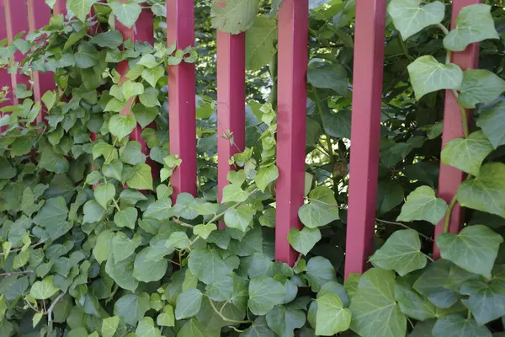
(1) how wide the wooden plank near (x=229, y=103) is? Reply in plain English.
Solution: The real width of the wooden plank near (x=229, y=103) is roughly 4.4 cm.
(2) What's the straight distance from the wooden plank near (x=229, y=103) over to the ivy leaf near (x=471, y=248)? Reply in plain English.
Solution: A string stretched from the wooden plank near (x=229, y=103) to the ivy leaf near (x=471, y=248) would measure 46.3 cm.
(3) Depth reading at the ivy leaf near (x=471, y=248)? Reply in plain English.
Solution: Measured from the camera, the ivy leaf near (x=471, y=248) is 94.2 cm away.
(4) Estimate the ivy leaf near (x=471, y=248)'s real width, not how big it looks in the image. Reply in plain English.
Solution: Edge to edge, the ivy leaf near (x=471, y=248) spans 7.7 cm.
